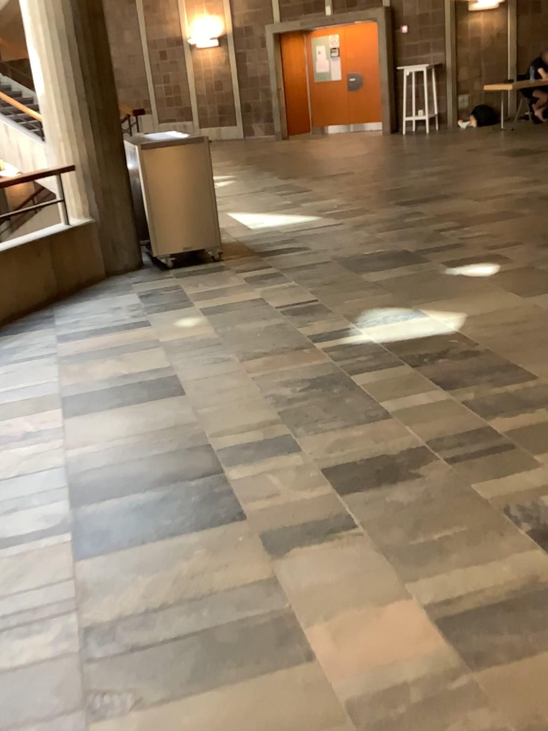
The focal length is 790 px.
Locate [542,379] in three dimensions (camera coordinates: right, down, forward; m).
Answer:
(1.20, 0.06, 3.58)

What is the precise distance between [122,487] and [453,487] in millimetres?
1235

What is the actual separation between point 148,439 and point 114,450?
0.16m

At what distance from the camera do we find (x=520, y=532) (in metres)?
2.52

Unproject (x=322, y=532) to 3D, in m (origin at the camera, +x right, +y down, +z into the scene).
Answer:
(0.16, 0.55, 2.64)

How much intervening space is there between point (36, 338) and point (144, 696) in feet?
10.6

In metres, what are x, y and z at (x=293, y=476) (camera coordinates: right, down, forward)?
(0.07, 0.42, 3.01)

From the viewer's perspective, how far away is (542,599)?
223cm

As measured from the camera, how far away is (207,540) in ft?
8.73

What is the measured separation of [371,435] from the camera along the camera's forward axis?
3.26 metres

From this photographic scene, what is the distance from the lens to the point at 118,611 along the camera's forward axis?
2.35 m

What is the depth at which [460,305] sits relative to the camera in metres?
4.69

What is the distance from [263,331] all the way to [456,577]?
8.07ft

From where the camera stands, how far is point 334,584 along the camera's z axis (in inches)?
93.3

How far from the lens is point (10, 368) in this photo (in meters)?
4.42

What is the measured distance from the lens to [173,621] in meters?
2.28
